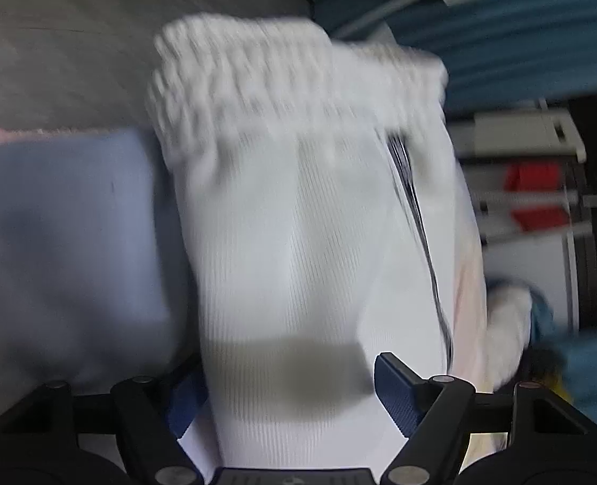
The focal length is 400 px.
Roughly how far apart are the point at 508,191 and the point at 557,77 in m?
0.515

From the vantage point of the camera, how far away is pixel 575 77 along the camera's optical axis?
3.810ft

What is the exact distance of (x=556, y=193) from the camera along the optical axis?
114.6cm

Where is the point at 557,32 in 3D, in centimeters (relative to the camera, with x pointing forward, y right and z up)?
(117.3, 103.1, 84.1)

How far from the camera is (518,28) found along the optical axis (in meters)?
1.259

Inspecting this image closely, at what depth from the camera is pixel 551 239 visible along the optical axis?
4.604 feet

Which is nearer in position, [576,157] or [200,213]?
[200,213]

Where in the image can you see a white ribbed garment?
(305, 236)

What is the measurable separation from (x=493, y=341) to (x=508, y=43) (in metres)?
1.142

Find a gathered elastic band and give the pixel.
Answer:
(289, 76)

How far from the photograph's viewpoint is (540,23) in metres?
1.204

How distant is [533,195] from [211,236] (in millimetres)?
1357

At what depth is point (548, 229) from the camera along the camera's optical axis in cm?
119.1

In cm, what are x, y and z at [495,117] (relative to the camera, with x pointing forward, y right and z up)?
(123.8, 69.4, 44.4)

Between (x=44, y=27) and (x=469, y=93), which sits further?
(x=469, y=93)

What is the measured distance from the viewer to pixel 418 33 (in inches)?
57.29

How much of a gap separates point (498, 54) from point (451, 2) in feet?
0.896

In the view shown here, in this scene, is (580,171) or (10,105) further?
(580,171)

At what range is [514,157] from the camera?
1.025 m
